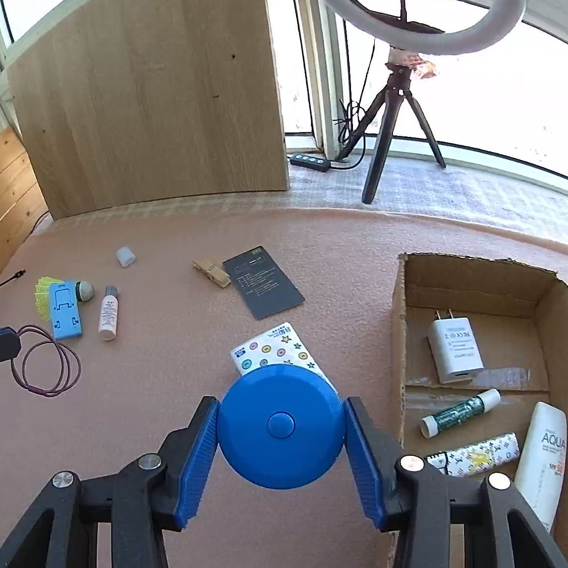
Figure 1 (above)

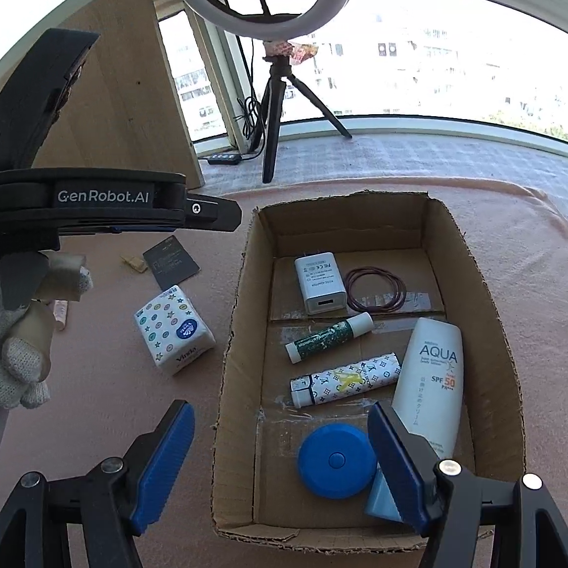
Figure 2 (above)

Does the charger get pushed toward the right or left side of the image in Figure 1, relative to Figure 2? right
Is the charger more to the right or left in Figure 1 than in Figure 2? right
